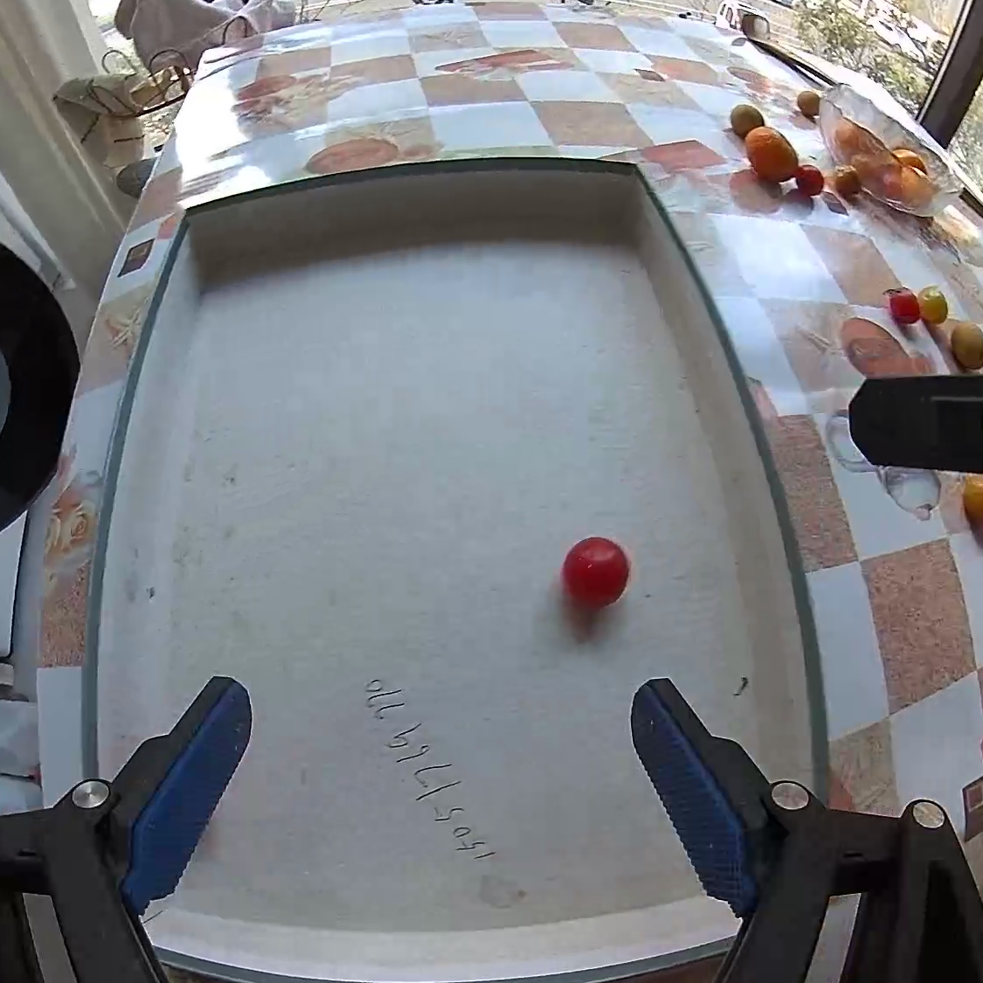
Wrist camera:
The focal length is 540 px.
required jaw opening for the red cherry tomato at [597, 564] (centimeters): 2.0
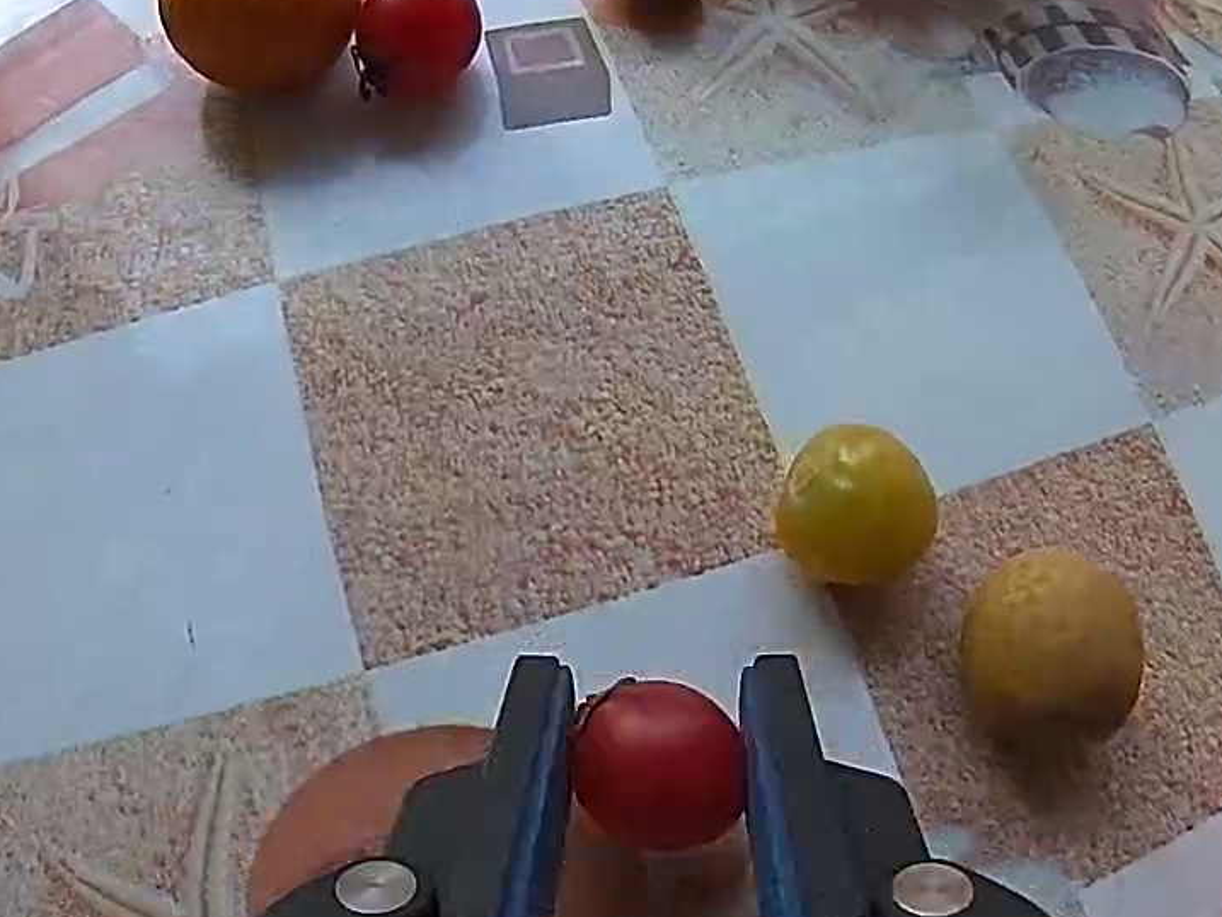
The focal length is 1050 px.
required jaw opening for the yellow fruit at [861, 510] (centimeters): 2.2
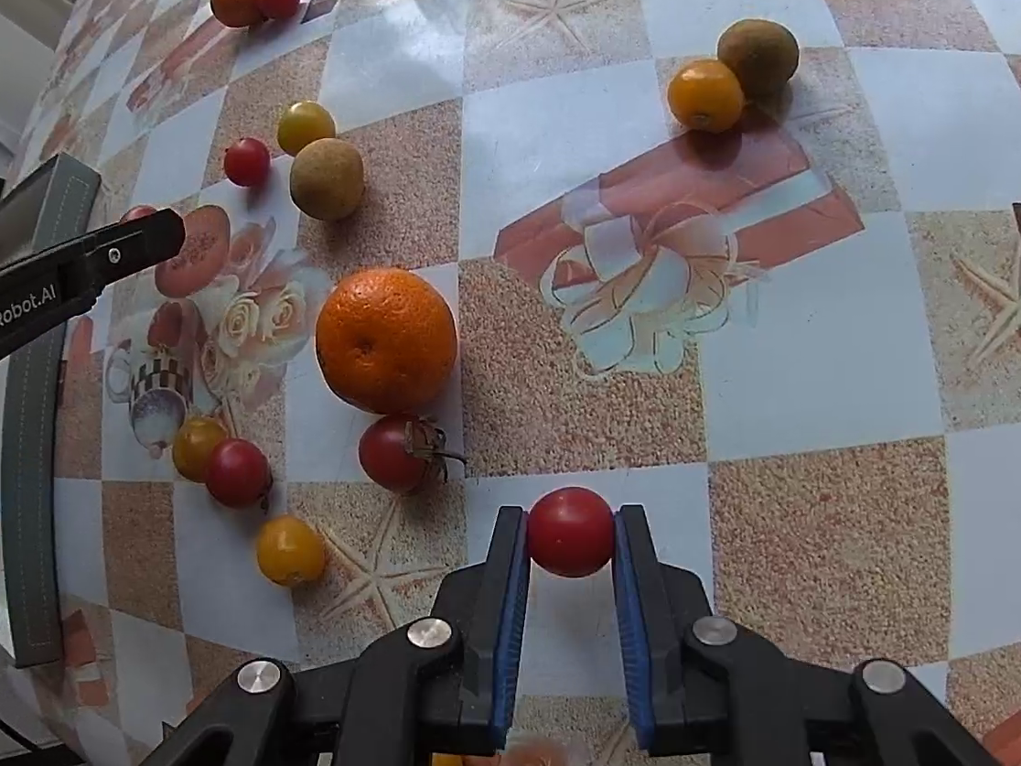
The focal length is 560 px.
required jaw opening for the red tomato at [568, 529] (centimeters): 1.8
